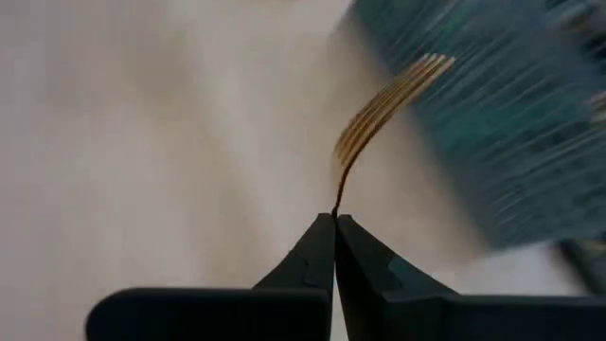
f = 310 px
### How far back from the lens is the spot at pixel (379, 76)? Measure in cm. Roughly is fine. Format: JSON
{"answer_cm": 34}

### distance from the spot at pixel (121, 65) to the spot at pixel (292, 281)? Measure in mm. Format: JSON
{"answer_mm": 226}

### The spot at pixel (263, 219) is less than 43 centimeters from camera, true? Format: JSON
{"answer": true}

